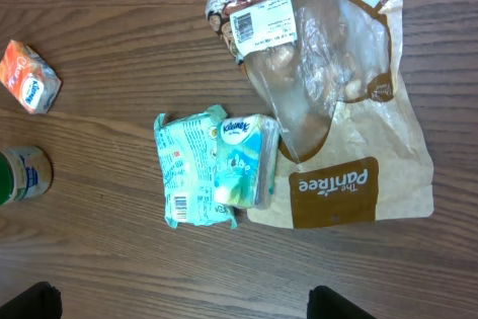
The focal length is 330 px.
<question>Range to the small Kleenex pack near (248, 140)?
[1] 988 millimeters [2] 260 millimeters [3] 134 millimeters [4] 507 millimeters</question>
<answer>2</answer>
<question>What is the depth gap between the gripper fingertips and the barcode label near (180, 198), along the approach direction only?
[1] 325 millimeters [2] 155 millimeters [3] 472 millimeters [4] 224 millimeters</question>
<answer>4</answer>
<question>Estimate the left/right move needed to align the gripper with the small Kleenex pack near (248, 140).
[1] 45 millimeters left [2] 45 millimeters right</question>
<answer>2</answer>
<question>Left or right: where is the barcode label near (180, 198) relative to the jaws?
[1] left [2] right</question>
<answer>1</answer>
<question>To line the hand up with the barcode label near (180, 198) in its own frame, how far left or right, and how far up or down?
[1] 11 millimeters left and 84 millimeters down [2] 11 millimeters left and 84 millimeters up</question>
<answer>1</answer>
